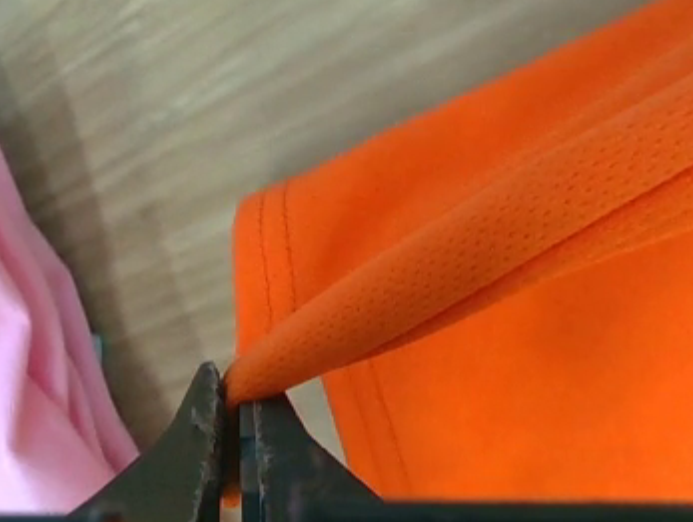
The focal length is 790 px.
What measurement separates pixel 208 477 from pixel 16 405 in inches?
4.44

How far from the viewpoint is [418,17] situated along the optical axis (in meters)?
0.186

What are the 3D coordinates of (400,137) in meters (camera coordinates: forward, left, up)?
(0.182, -0.012, 0.028)

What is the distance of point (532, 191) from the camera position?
0.136m

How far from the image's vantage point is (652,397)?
0.575 feet

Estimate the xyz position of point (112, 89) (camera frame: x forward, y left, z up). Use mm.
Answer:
(227, 69, 51)

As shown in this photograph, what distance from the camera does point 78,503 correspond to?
187 millimetres

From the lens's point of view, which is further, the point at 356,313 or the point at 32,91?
the point at 32,91

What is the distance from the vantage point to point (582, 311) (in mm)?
178

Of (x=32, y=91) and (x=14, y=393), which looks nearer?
(x=14, y=393)

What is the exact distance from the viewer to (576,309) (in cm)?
17.9

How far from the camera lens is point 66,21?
0.231m

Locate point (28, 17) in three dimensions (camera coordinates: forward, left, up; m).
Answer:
(0.237, 0.099, 0.076)

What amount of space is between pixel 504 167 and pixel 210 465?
0.334 feet

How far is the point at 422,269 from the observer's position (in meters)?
0.136

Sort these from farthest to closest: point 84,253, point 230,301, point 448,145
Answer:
1. point 84,253
2. point 230,301
3. point 448,145

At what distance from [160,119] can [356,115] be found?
61 millimetres

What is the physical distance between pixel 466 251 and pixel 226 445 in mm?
51

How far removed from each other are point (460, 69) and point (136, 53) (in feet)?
0.311

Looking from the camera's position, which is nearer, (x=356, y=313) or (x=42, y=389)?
(x=356, y=313)

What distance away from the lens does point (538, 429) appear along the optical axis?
0.185 meters

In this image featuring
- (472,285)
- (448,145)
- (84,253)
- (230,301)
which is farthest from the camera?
(84,253)

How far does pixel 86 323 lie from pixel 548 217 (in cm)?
14.8
